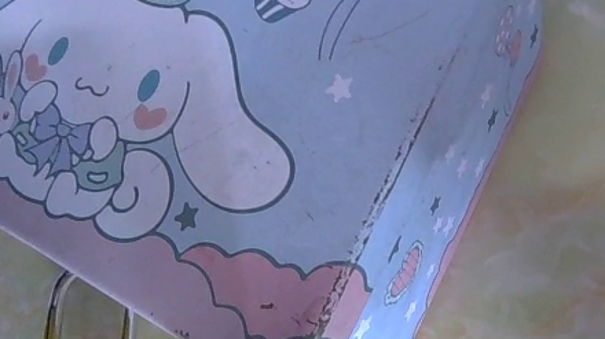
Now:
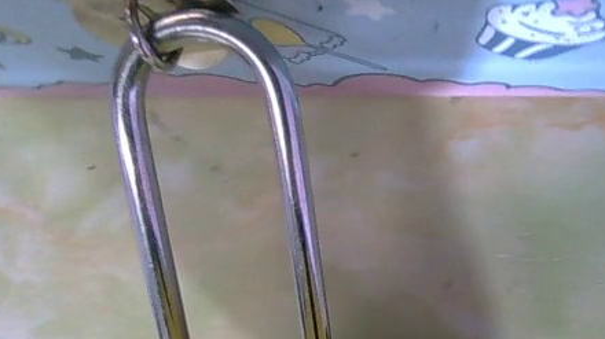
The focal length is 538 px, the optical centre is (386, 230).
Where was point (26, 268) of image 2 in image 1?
out of view
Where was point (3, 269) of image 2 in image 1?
out of view
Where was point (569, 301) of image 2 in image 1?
out of view
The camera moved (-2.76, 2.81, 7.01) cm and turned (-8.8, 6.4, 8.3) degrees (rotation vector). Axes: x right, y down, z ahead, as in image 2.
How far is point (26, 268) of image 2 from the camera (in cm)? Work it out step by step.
Same point in image 1: out of view, so can't triangulate
Estimated depth ~ 12.0 cm
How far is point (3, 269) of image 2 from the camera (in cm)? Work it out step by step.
Same point in image 1: out of view, so can't triangulate
Estimated depth ~ 12.1 cm
